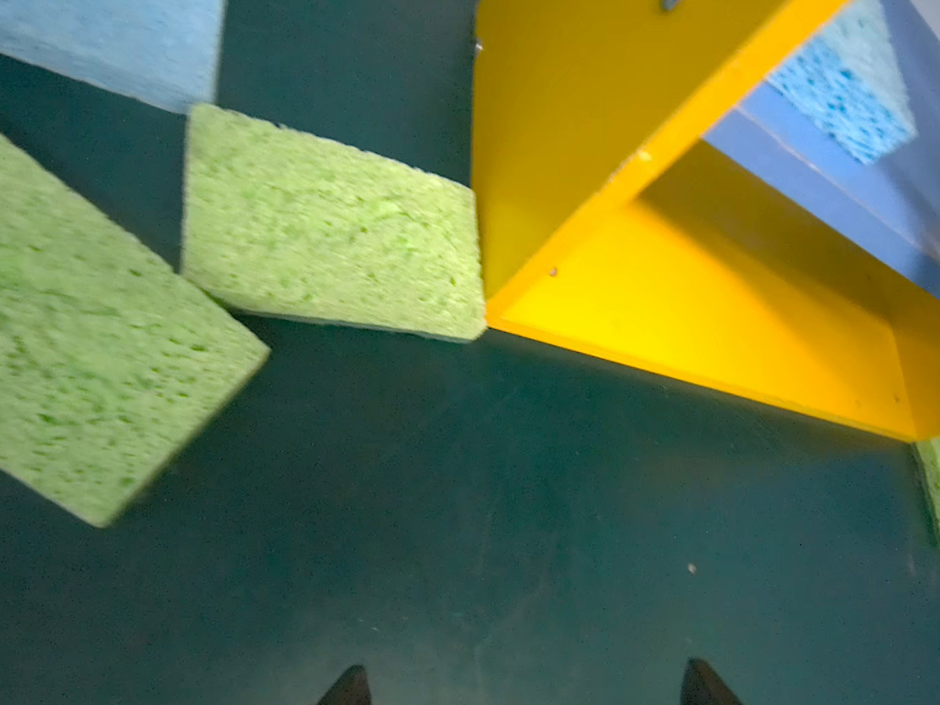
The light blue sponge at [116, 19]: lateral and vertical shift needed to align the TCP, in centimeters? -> left 14.4 cm, up 13.0 cm
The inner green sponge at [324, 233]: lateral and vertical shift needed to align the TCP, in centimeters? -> left 7.7 cm, up 6.3 cm
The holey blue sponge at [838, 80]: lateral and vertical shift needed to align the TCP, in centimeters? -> right 9.8 cm, up 10.8 cm
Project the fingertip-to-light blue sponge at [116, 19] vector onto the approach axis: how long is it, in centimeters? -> approx. 15.2 cm
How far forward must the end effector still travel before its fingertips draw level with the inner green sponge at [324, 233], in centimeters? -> approx. 13.7 cm
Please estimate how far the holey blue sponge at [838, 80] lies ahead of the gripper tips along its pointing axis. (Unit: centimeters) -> approx. 10.6 cm
